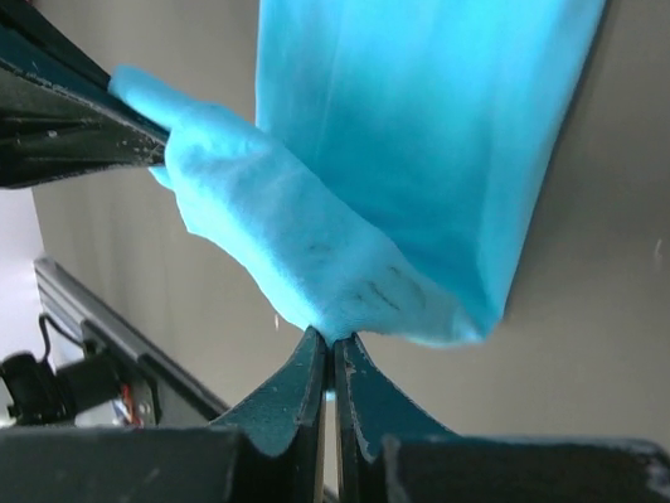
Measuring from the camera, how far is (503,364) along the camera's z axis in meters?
0.23

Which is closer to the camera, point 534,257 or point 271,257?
point 271,257

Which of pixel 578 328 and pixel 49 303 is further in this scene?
pixel 49 303

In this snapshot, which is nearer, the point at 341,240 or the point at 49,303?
the point at 341,240

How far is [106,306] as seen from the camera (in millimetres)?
629

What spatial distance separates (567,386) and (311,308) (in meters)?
0.13

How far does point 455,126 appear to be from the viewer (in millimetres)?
213

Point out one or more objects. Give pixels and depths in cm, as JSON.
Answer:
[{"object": "cloth", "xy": [421, 111], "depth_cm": 22.3}]

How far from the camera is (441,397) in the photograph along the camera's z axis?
10.26 inches

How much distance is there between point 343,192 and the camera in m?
0.27

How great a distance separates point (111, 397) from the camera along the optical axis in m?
0.60

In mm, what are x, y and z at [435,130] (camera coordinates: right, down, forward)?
(45, -54, 221)

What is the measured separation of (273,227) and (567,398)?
5.82 inches

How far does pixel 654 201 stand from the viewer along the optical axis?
0.550 ft

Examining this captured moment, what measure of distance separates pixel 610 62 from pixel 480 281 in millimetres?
100

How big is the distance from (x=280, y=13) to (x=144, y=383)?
43.8 cm

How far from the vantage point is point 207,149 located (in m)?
0.20

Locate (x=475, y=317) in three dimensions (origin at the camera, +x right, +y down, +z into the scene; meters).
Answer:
(0.064, 0.030, 0.222)
